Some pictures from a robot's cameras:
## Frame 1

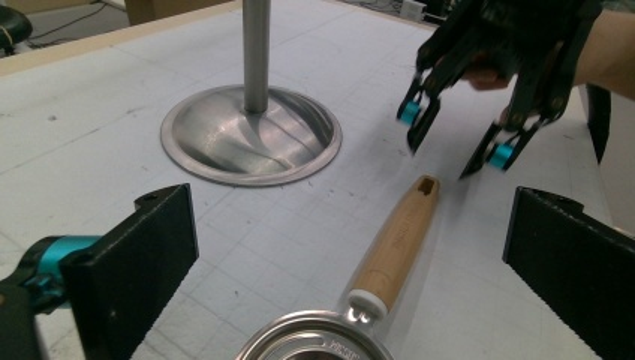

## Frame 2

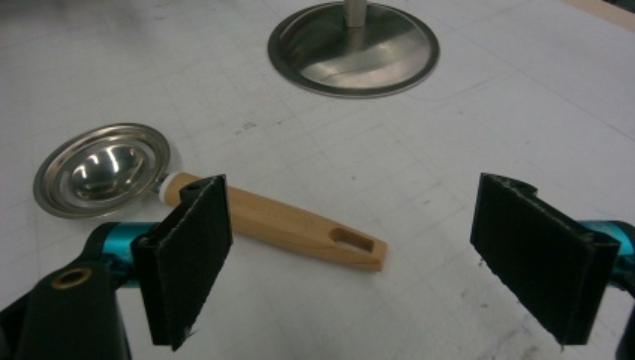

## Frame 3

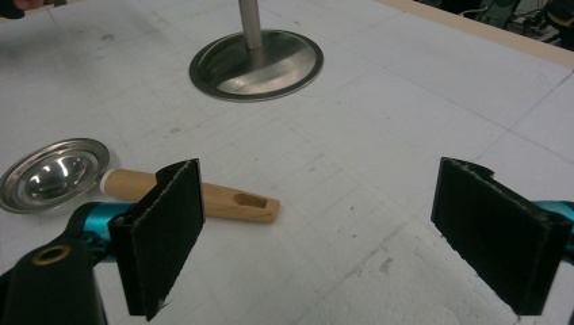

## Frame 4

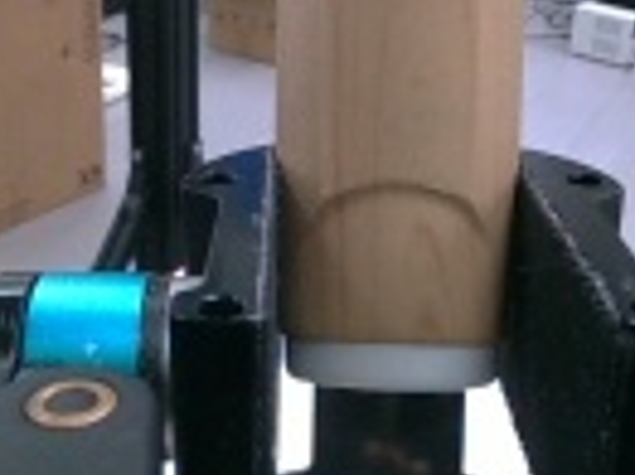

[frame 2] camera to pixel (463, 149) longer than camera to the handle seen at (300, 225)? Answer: Yep
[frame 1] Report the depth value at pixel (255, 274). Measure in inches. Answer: From where the picture was taken, pixel (255, 274) is about 6.9 inches away.
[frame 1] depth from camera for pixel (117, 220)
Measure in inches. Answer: The camera depth at pixel (117, 220) is 7.4 inches.
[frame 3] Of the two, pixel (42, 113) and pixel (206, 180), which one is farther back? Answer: Of pixel (42, 113) and pixel (206, 180), the one farther from the camera is pixel (42, 113).
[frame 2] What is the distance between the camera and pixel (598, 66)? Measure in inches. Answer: Pixel (598, 66) has a depth from the camera of 10.2 inches.
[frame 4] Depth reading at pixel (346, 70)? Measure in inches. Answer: The z-distance from the camera to pixel (346, 70) is 3.3 inches.
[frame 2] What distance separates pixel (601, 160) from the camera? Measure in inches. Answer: In camera coordinates, pixel (601, 160) has a depth of 7.9 inches.
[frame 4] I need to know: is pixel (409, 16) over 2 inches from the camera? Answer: Yep
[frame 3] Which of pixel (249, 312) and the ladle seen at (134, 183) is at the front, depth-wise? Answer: Of pixel (249, 312) and the ladle seen at (134, 183), the one in front from the camera's view is pixel (249, 312).
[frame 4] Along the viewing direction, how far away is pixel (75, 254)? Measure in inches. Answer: The depth of pixel (75, 254) is 79.5 inches.
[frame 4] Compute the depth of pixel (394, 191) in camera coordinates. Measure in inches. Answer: The distance from the camera to pixel (394, 191) comes out to 3.4 inches.
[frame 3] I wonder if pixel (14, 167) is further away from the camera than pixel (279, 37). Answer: Nope
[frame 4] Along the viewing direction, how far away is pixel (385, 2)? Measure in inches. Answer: Along the camera's viewing axis, pixel (385, 2) is 3.3 inches out.
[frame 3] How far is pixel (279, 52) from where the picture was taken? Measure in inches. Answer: In camera coordinates, pixel (279, 52) has a depth of 12.6 inches.
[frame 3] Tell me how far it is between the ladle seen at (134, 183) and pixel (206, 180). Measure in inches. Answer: Straight-line distance, the ladle seen at (134, 183) to pixel (206, 180): 1.9 inches.
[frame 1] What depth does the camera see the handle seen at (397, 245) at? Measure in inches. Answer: The camera depth at the handle seen at (397, 245) is 7.0 inches.
